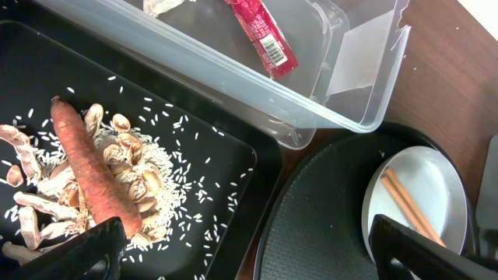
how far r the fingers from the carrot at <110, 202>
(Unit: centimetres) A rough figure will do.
approximately 14 centimetres
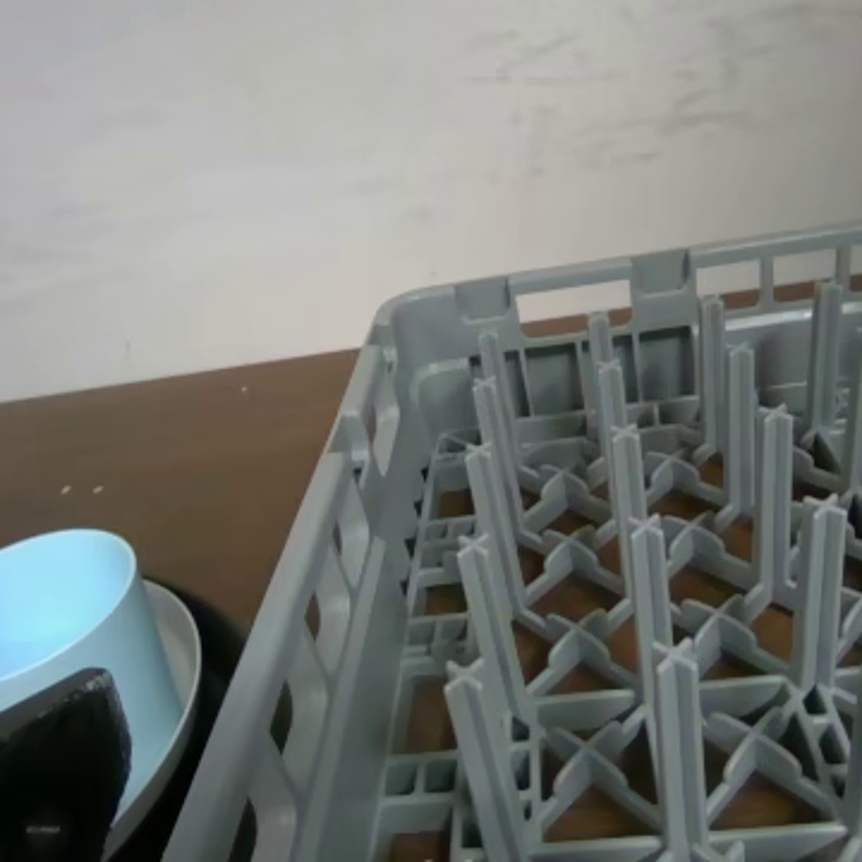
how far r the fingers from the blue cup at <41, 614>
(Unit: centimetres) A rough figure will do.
approximately 25 centimetres
